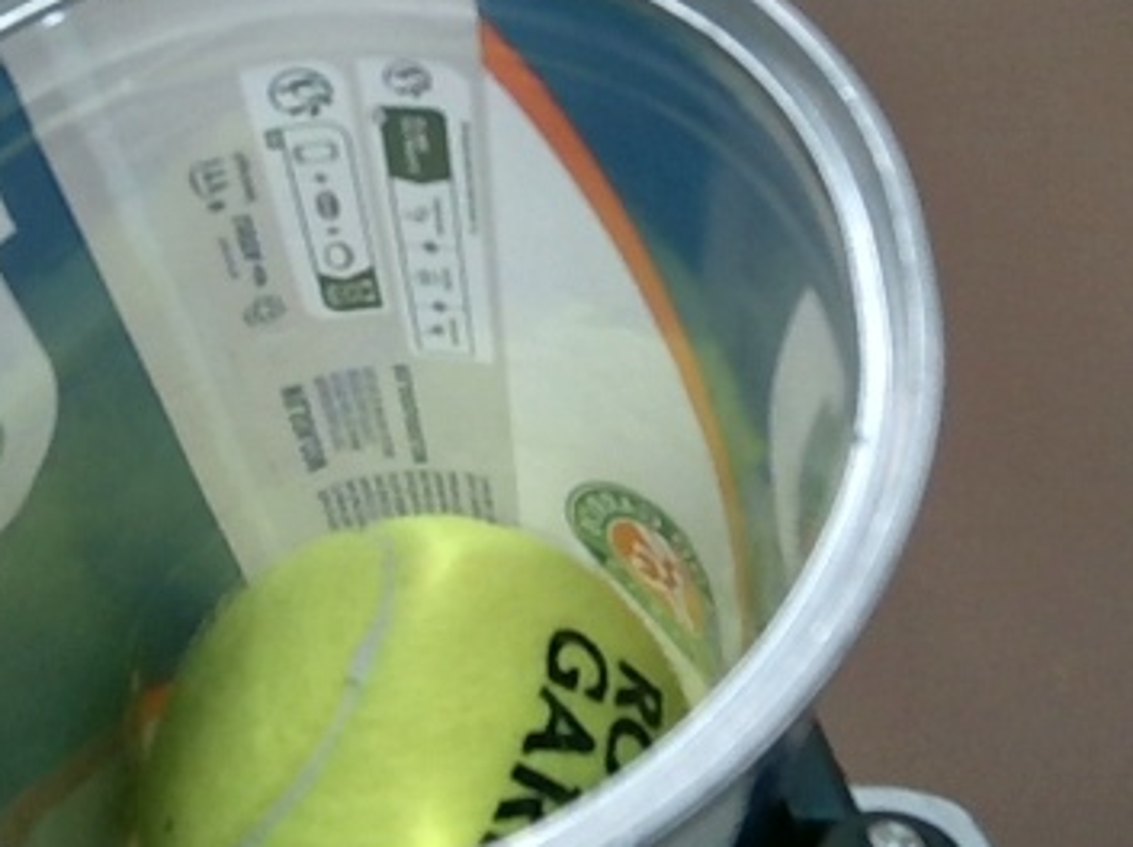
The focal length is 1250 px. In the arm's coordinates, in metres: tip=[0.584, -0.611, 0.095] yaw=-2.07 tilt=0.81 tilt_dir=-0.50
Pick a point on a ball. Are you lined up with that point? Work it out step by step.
Ball: pixel (386, 729)
Where the gripper would land if lowered vertically: (429, 743)
Error right in the image ≈ -0.003 m
Error up in the image ≈ -0.009 m
Image right, in the arm's axes = (cos(yaw), sin(yaw)) = (cos(-2.07), sin(-2.07)) = (-0.479, -0.878)
Image up, in the arm's axes = (-sin(yaw), cos(yaw)) = (0.878, -0.479)
Move = error right × image right + error up × image up = -0.003 × (-0.479, -0.878) + (-0.009) × (0.878, -0.479) = (-0.006, 0.007) m
Goal = tip + move = (0.584, -0.611) + (-0.006, 0.007) = (0.578, -0.604) m
Length of the move = √((-0.006)² + 0.007²) = 0.009 m
Lined up (within 0.02 m)? 0.009 < 0.02, so yes
